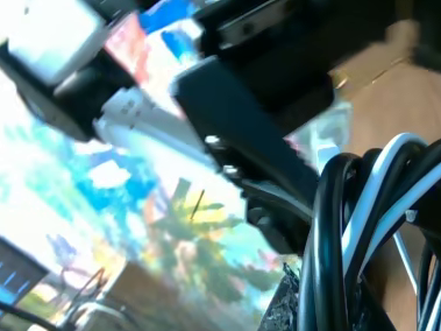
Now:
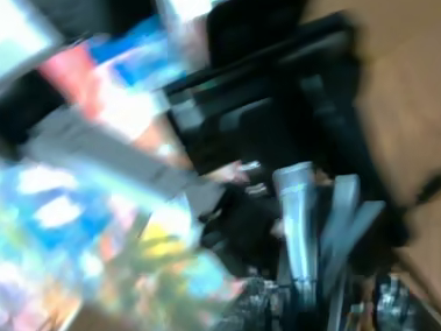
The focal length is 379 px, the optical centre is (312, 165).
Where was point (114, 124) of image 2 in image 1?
[161, 93]
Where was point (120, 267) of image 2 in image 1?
[162, 230]
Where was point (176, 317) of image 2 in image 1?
[211, 282]
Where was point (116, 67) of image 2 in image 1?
[166, 35]
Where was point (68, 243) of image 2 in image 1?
[115, 205]
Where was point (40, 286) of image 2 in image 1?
[89, 242]
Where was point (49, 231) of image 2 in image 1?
[98, 193]
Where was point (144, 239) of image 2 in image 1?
[185, 206]
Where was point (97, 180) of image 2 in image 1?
[153, 149]
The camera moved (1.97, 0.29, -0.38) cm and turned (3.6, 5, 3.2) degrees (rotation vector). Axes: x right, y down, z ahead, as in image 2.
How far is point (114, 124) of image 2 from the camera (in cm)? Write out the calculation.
Match in image 1: (161, 93)
Lens distortion: small
Without the rotation = (161, 93) rotated by (-3.6, -5, -3.2) degrees = (120, 125)
Parallax in x = 120 - 114 = 6 px, too small to triangulate
Depth by eye ≈ 100.1 cm
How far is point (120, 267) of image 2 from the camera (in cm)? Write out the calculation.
Match in image 1: (162, 230)
Lens distortion: small
Without the rotation = (162, 230) rotated by (-3.6, -5, -3.2) degrees = (125, 268)
Parallax in x = 125 - 120 = 5 px, too small to triangulate
Depth by eye ≈ 129.4 cm
